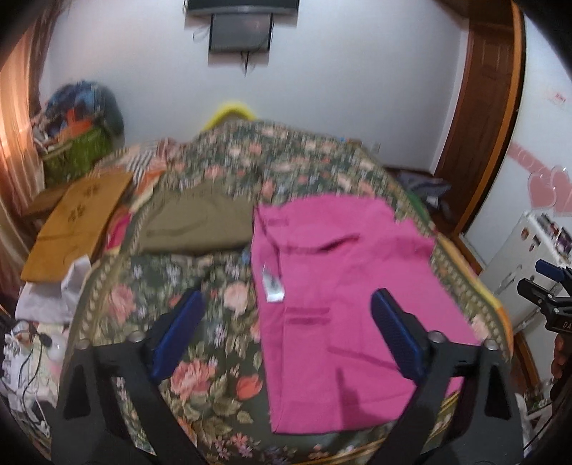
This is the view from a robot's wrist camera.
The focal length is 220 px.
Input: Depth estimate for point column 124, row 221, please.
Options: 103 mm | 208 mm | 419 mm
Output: 419 mm
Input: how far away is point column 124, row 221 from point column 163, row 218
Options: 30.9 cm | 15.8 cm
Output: 15.8 cm
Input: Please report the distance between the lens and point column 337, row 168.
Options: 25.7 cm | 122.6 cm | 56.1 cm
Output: 56.1 cm
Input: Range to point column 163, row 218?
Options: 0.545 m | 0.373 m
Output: 0.373 m
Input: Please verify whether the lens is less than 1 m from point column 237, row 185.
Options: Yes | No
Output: Yes
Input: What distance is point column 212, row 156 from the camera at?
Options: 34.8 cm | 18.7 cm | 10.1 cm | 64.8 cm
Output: 64.8 cm
